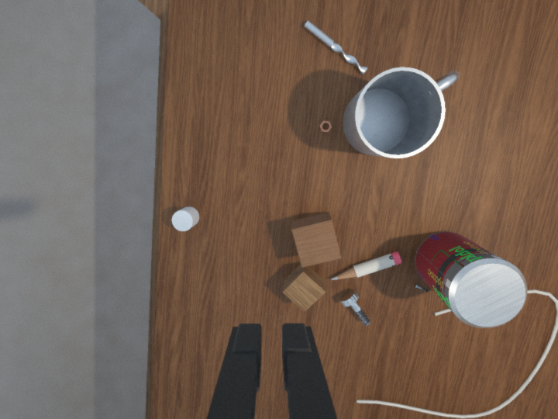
Which is closer to the camera if you compare the bolt at 351,300 and the can at 471,279? Reply in plain English.
Of the bolt at 351,300 and the can at 471,279, the camera is closer to the can.
Give me the depth of the spot at pixel 133,69. Reply in plain English.
As far as I can tell, the spot at pixel 133,69 is 88.9 centimeters from the camera.
depth from camera for the mug at 397,112
Reply in plain English.
From the lens, the mug at 397,112 is about 39.5 centimeters away.
Can you tell how far the nut at 327,122 is from the camera? Reply in plain English.
The nut at 327,122 has a depth from the camera of 40.1 centimeters.
